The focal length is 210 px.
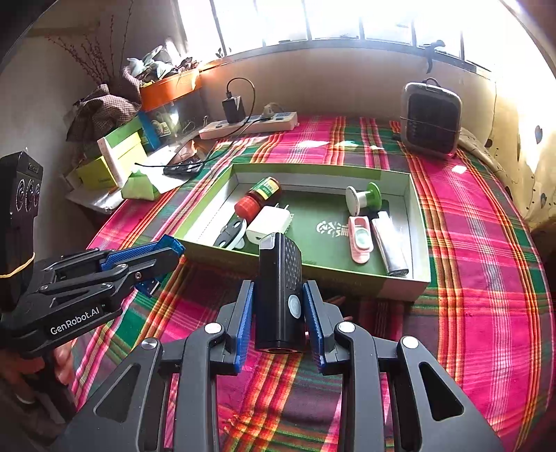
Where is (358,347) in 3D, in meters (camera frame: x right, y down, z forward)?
(0.030, 0.041, 0.066)

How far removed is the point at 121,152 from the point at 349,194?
1.912 ft

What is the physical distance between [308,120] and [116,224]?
49.6 centimetres

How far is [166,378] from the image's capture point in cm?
6.0

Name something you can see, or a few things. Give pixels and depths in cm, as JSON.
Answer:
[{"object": "red-capped bottle", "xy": [258, 198], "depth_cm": 23.6}, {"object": "black boxy torch", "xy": [279, 292], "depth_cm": 10.4}, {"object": "green box", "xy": [222, 184], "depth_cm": 27.6}, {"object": "pink clip", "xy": [361, 241], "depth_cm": 17.8}, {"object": "white charger", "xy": [267, 222], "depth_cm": 21.6}]

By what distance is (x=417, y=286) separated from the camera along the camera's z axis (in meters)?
0.133

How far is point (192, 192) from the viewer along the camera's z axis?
33.1 centimetres

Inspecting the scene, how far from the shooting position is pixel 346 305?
164 mm

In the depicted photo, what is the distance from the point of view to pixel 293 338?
95 mm

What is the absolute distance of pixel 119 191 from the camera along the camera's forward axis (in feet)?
1.395

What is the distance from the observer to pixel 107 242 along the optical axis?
28.8cm

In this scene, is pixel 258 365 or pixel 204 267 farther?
pixel 204 267

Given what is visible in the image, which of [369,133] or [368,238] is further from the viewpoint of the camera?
[369,133]

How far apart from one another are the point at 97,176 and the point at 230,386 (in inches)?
26.07

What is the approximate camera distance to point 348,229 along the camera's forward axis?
21.3 cm

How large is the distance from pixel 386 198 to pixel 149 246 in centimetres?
26.2

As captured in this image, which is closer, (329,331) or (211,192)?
(329,331)

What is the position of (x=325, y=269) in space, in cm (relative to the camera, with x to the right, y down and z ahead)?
(3.6, 2.7, 15.2)
